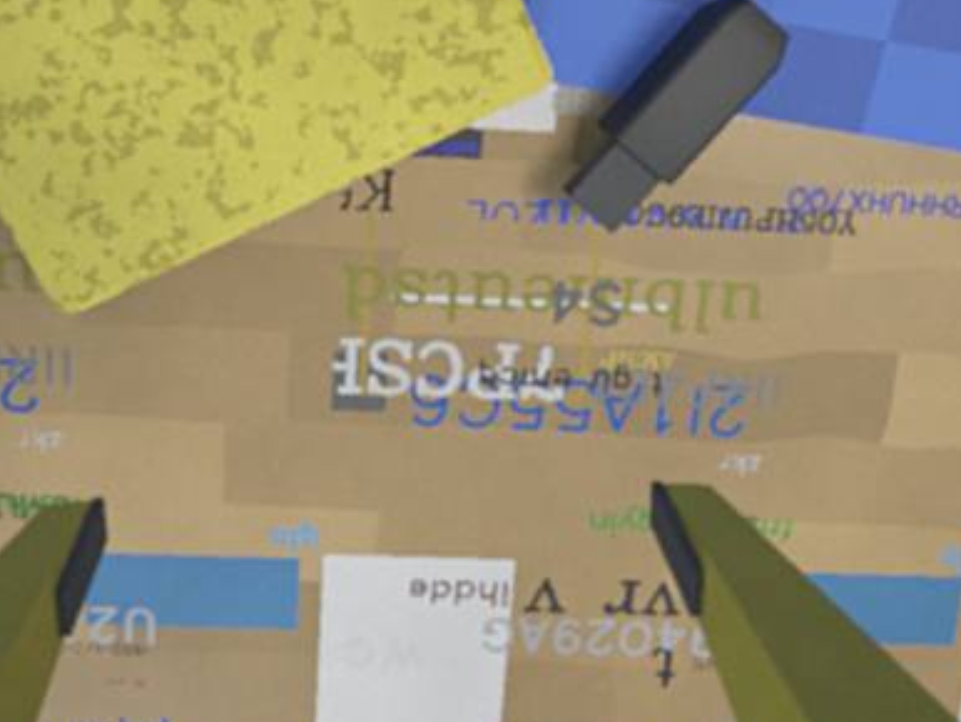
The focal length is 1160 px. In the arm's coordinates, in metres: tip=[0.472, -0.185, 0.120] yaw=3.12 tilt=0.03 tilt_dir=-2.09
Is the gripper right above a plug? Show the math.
Plug: pixel (678, 105)
Where the gripper would land: (362, 170)
Offset right in the picture ≈ 0.062 m
Offset up in the picture ≈ 0.015 m
Picture right, in the arm's axes = (cos(yaw), sin(yaw)) = (cos(3.12), sin(3.12)) = (-1.000, 0.022)
Picture up, in the arm's axes = (-sin(yaw), cos(yaw)) = (-0.022, -1.000)
Move = offset right · picture right + offset up · picture up = 0.062 · (-1.000, 0.022) + 0.015 · (-0.022, -1.000) = (-0.062, -0.014) m
Goal = tip + move = (0.472, -0.185) + (-0.062, -0.014) = (0.410, -0.199) m
Distance to move = √((-0.062)² + (-0.014)²) = 0.064 m
Lined up (within 0.02 m)? 0.064 ≥ 0.02, so no
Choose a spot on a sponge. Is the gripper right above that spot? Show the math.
Sponge: pixel (222, 28)
Where the gripper would land: (362, 170)
Offset right in the picture ≈ -0.025 m
Offset up in the picture ≈ 0.033 m
Picture right, in the arm's axes = (cos(yaw), sin(yaw)) = (cos(3.12), sin(3.12)) = (-1.000, 0.022)
Picture up, in the arm's axes = (-sin(yaw), cos(yaw)) = (-0.022, -1.000)
Move = offset right · picture right + offset up · picture up = -0.025 · (-1.000, 0.022) + 0.033 · (-0.022, -1.000) = (0.024, -0.034) m
Goal = tip + move = (0.472, -0.185) + (0.024, -0.034) = (0.496, -0.219) m
Distance to move = √(0.024² + (-0.034)²) = 0.042 m
Lined up (within 0.02 m)? 0.042 ≥ 0.02, so no
